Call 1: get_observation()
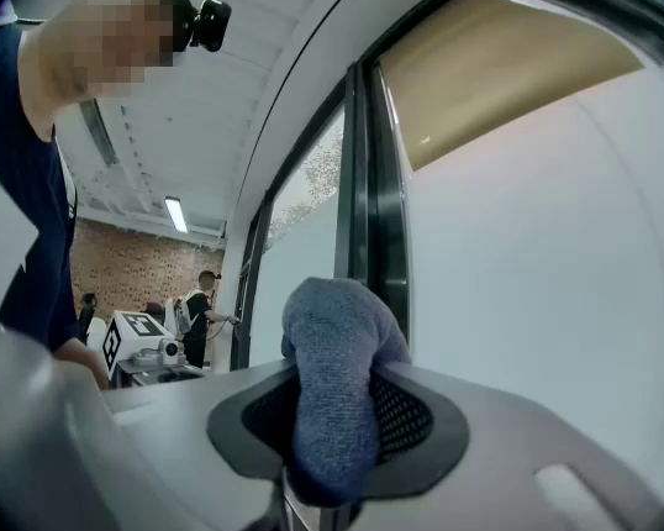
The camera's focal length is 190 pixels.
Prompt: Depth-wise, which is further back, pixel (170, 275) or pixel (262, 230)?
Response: pixel (170, 275)

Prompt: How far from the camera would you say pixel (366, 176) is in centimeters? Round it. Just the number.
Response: 45

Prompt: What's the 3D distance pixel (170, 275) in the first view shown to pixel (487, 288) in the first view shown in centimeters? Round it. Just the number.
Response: 452

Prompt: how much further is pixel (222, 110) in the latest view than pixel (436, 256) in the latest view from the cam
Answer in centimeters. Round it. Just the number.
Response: 84

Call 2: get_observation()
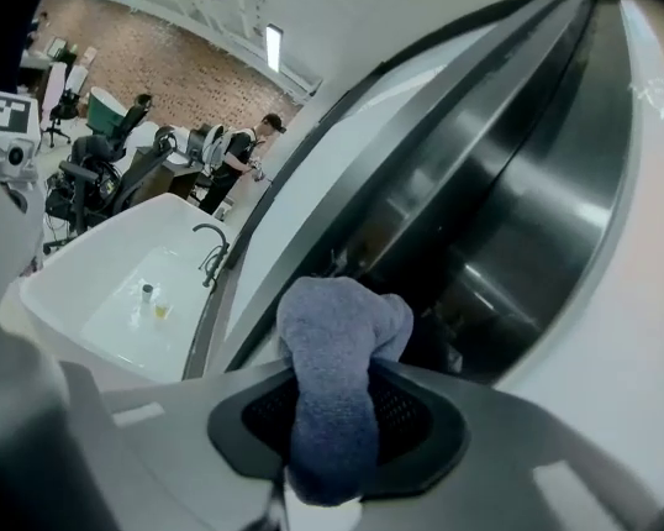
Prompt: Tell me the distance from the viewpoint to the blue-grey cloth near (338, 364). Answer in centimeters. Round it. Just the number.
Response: 8

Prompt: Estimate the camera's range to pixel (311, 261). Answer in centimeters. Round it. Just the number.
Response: 15

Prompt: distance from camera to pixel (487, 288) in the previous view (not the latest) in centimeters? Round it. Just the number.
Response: 22

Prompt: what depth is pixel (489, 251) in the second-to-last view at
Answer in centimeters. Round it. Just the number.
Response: 23

